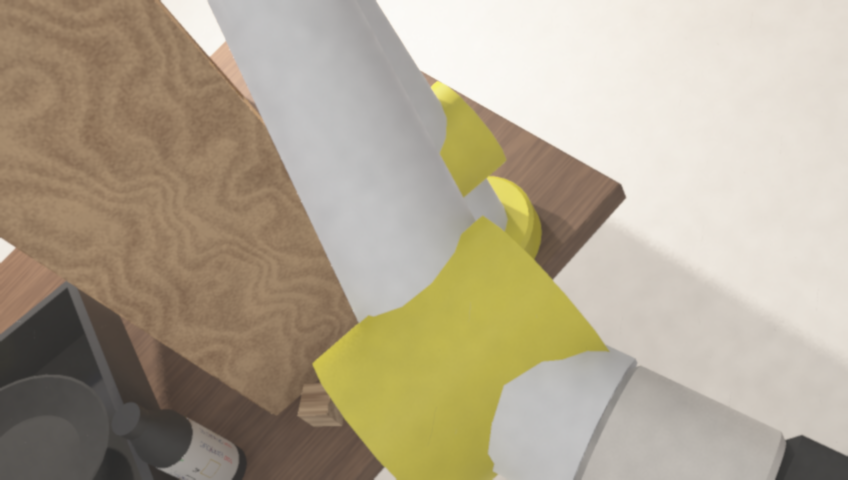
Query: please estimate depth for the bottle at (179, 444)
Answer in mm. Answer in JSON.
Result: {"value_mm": 778}
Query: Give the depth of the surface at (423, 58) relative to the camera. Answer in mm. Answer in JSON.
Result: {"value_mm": 2017}
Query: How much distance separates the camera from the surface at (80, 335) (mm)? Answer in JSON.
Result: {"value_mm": 1049}
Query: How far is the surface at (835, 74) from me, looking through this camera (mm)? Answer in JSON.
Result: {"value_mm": 1565}
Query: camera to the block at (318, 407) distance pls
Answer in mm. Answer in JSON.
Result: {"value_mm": 827}
